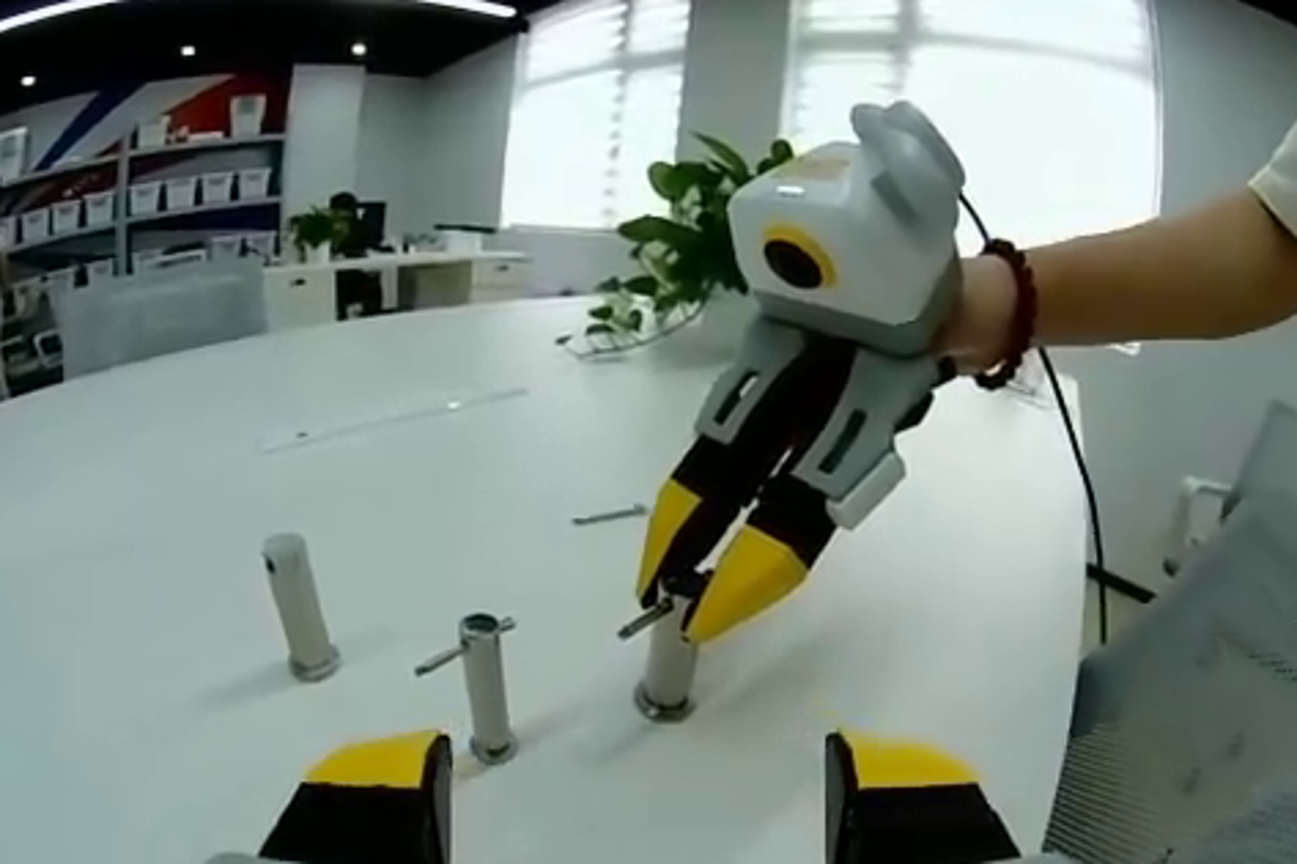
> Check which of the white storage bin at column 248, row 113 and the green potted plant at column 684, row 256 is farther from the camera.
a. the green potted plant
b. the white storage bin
b.
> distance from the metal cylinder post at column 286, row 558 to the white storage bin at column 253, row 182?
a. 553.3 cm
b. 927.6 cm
a.
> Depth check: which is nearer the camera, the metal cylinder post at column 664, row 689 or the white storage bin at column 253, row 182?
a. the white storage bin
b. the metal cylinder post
b.
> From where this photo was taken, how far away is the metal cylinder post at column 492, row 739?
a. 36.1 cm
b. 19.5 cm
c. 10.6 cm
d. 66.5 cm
b.
